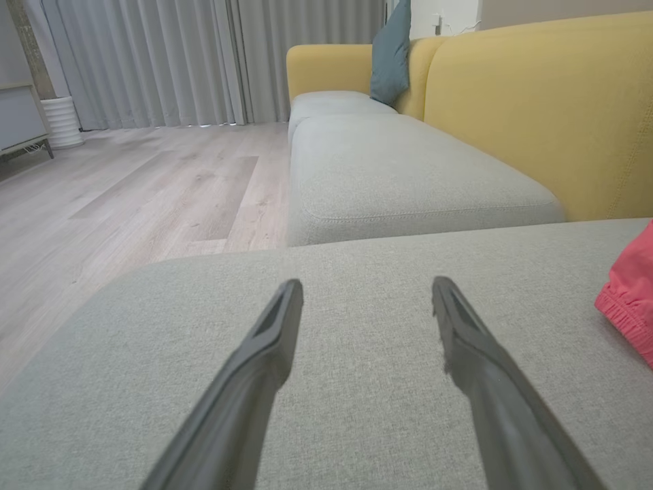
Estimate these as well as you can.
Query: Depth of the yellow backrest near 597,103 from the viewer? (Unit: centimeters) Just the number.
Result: 59.1
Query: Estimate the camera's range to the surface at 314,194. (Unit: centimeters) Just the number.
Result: 68.6
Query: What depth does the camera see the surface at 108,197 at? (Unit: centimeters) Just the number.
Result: 178.0
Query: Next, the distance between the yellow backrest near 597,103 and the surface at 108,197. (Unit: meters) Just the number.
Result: 2.002
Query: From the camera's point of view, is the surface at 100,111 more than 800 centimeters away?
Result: no
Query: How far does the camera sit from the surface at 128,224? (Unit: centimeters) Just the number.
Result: 146.6
